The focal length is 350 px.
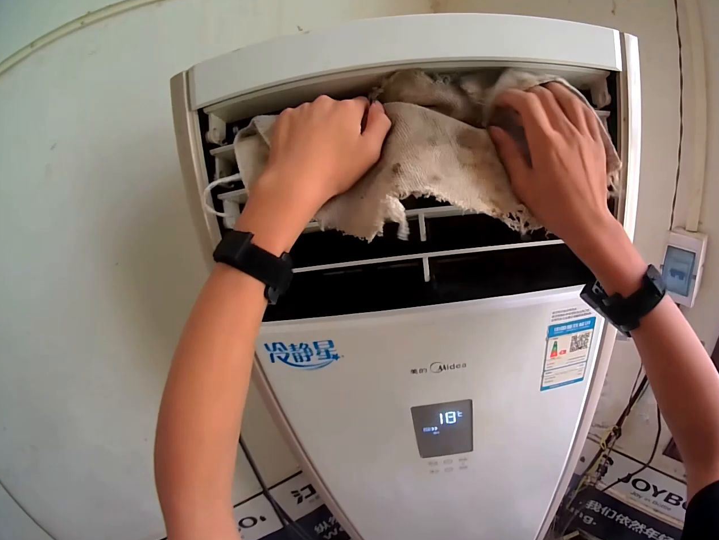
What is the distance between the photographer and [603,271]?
227 mm

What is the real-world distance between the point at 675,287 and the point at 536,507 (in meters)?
0.510

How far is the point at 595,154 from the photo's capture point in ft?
0.763

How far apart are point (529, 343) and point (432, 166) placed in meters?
0.233

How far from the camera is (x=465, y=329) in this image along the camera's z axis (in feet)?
1.164

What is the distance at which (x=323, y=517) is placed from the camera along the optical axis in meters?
0.936

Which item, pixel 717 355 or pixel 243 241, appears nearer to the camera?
pixel 243 241

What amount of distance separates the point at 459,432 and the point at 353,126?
39.4 centimetres

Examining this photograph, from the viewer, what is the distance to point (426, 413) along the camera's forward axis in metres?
0.411

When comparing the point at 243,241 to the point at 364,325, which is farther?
the point at 364,325

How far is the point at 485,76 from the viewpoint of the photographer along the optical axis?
26.7cm

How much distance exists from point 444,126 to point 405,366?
0.256 meters

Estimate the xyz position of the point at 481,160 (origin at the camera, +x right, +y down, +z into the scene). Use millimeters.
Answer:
(101, -94, 272)

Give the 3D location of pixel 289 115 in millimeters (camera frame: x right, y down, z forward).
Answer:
(-66, -132, 279)

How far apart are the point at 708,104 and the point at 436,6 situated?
2.313ft

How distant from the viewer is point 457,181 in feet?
0.867

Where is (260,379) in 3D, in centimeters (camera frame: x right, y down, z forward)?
(-13.2, 13.7, 42.2)

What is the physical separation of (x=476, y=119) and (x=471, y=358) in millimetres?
256

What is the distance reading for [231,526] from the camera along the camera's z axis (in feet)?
0.626

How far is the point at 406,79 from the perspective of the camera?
286 millimetres
